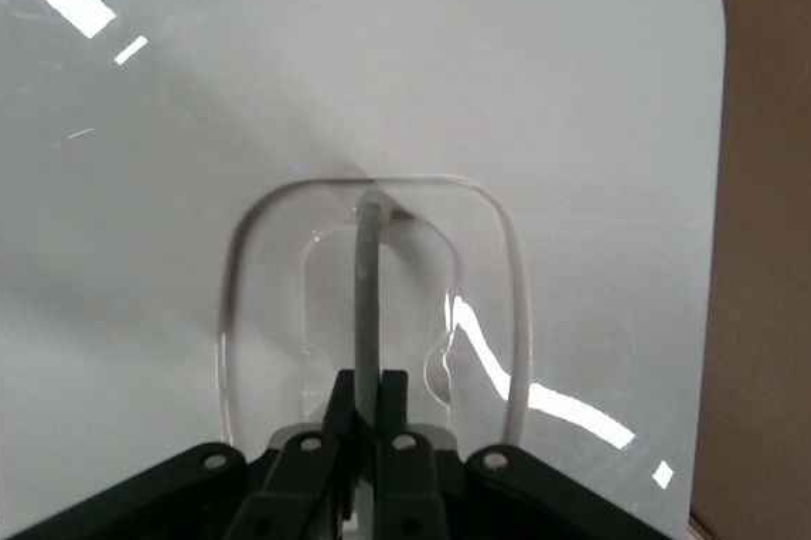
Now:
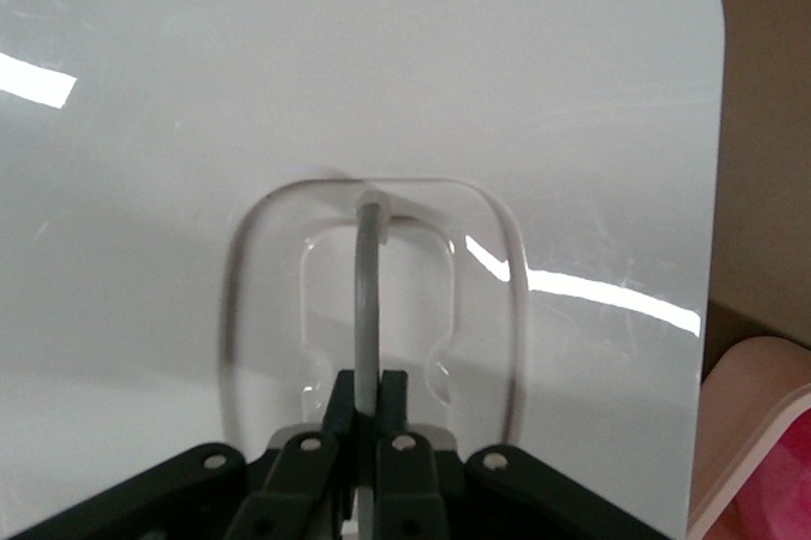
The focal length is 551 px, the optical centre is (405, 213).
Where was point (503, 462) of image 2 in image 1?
on the gripper
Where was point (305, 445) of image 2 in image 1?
on the gripper
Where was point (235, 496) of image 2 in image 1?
on the gripper
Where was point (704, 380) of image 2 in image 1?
hidden
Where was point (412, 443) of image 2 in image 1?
on the gripper
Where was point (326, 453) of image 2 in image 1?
on the gripper
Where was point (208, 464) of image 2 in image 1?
on the gripper
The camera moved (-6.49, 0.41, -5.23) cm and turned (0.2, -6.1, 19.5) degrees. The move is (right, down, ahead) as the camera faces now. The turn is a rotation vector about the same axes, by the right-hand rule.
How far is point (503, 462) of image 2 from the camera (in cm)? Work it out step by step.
In image 1: it moves with the camera, so can't triangulate
Depth by eye ≈ 10.9 cm
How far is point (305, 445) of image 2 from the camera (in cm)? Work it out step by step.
In image 1: it moves with the camera, so can't triangulate
Depth by eye ≈ 11.8 cm
